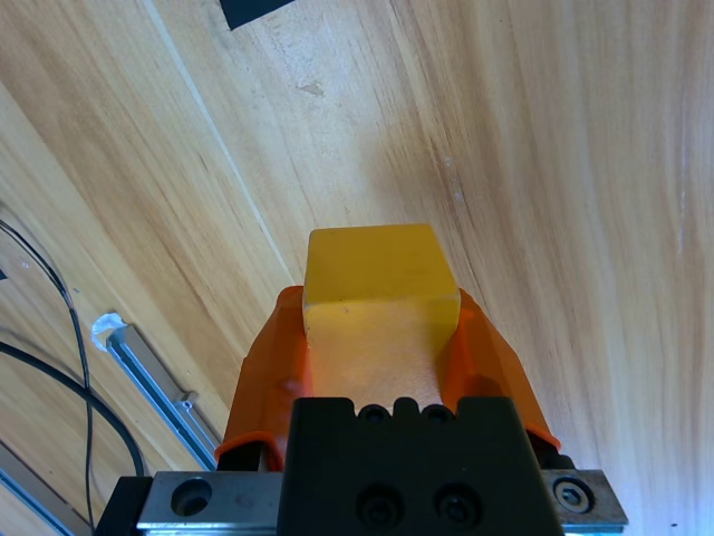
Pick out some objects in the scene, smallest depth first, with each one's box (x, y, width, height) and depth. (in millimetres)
1. metal rail: [106, 325, 113, 145], 297 mm
2. metal rail: [0, 442, 91, 94], 369 mm

